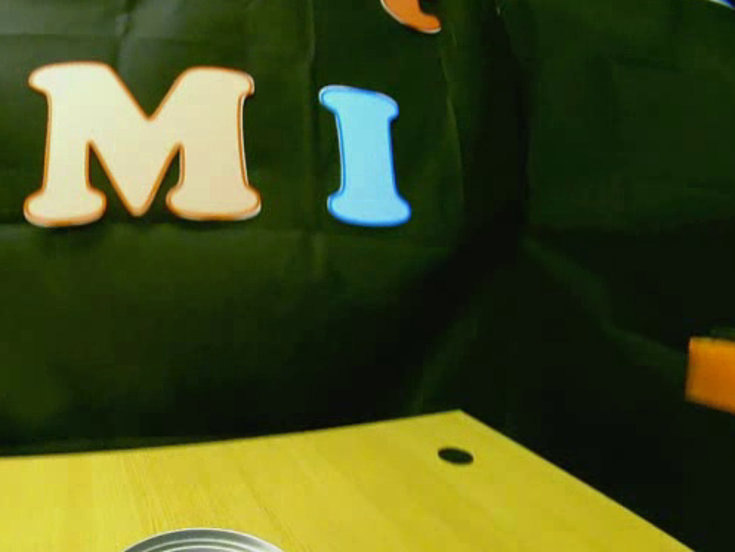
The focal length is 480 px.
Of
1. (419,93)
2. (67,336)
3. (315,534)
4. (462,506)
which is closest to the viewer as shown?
(315,534)

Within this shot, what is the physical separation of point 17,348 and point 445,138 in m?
0.836

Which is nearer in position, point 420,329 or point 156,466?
point 156,466

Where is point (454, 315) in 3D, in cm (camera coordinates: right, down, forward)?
(16.8, 7.8, 88.7)

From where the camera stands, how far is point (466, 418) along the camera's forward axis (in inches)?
28.92

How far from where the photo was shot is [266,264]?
71.8 centimetres

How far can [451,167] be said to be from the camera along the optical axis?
2.809 feet

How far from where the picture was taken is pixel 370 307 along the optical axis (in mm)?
807

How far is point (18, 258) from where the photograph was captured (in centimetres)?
51.8

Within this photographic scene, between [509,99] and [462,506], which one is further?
[509,99]

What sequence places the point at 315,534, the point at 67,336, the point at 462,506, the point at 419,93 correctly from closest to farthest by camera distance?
the point at 315,534 → the point at 462,506 → the point at 67,336 → the point at 419,93

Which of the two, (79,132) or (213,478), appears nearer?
(213,478)

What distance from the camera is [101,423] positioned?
0.605 metres

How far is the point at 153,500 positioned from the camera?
381 millimetres

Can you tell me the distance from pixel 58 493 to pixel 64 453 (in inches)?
10.98

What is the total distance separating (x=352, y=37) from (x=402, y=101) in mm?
162

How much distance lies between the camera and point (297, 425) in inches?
30.77

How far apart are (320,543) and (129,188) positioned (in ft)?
1.888

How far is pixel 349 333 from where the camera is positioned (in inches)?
31.41

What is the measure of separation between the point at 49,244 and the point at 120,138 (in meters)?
0.205

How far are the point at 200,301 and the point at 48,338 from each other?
0.240 metres

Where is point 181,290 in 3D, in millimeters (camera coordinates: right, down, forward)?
(-272, 20, 653)

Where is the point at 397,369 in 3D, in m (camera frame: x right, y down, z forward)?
(0.057, 0.189, 0.847)
